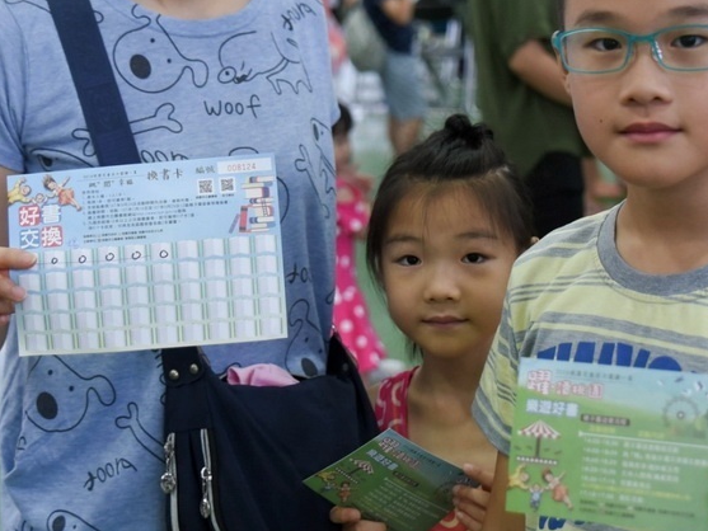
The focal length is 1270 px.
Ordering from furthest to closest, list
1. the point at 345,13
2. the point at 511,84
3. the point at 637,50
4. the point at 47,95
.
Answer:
the point at 345,13, the point at 511,84, the point at 47,95, the point at 637,50

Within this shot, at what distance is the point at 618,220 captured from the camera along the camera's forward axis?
1.31 meters

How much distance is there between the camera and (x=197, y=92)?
1.45 metres

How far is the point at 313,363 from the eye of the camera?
157 centimetres

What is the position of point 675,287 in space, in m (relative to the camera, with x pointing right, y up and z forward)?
(0.31, -0.02, 1.21)

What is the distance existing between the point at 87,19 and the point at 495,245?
0.73 m

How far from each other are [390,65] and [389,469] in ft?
19.1

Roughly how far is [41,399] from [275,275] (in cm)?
30

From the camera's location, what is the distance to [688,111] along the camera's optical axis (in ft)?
3.78

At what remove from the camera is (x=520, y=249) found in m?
1.92

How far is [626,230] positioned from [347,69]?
12596mm

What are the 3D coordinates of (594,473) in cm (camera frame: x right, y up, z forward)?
(20, -18, 108)

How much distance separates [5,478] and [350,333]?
7.72 ft

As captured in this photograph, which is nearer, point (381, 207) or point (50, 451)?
point (50, 451)

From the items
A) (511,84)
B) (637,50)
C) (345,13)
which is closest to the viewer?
(637,50)

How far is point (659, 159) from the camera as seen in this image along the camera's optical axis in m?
1.16

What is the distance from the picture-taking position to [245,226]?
136cm

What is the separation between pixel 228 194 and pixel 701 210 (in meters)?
0.49

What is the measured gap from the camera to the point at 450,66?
32.9 feet

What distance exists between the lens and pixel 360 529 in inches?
60.5

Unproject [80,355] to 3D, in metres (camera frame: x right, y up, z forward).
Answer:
(-0.29, -0.10, 1.41)

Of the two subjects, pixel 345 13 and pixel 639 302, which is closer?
pixel 639 302

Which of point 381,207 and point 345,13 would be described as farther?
point 345,13
